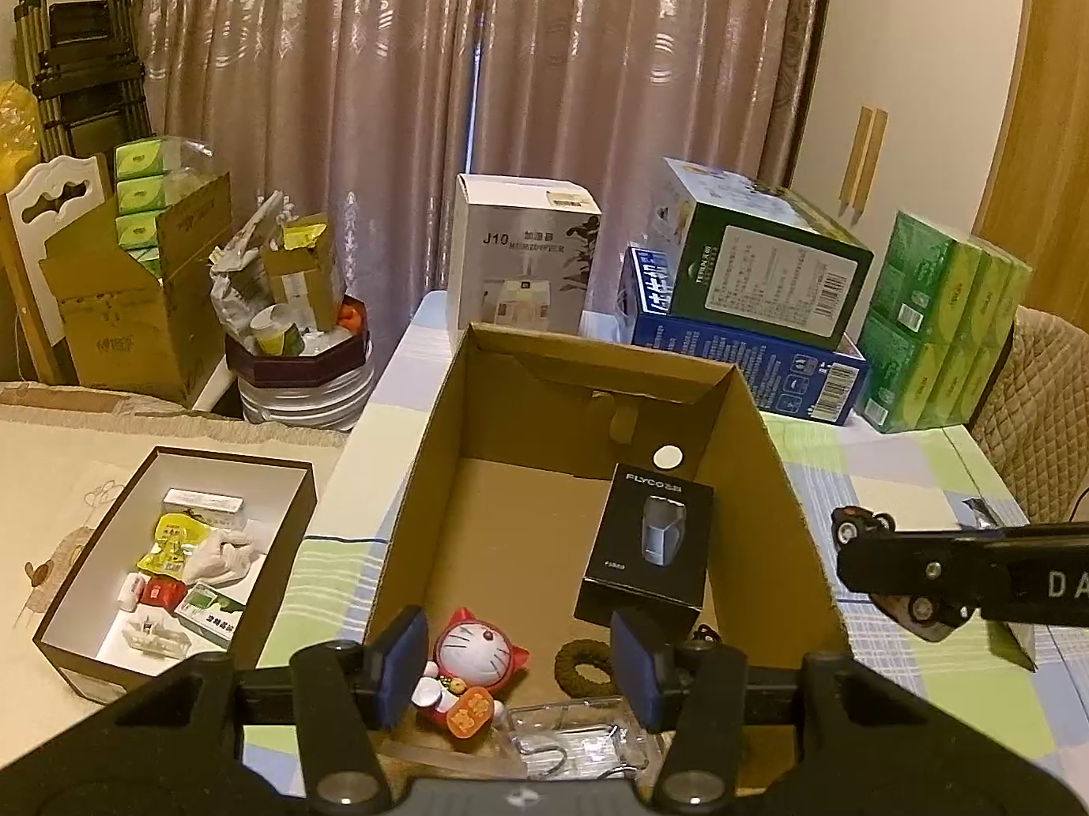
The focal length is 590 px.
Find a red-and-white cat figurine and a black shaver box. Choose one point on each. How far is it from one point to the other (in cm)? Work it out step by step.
Red-and-white cat figurine: pixel (471, 671), depth ≈ 30.2 cm
Black shaver box: pixel (648, 541), depth ≈ 38.5 cm
Gap in the image plane ≈ 12.6 cm
Depth gap = 38.5 - 30.2 = 8.3 cm
Total distance = sqrt(gap in the image plane^2 + depth gap^2) = sqrt(12.6^2 + 8.3^2) = 15.1 cm
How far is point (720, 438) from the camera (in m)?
0.434
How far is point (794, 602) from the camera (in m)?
0.285
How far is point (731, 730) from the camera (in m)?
0.072
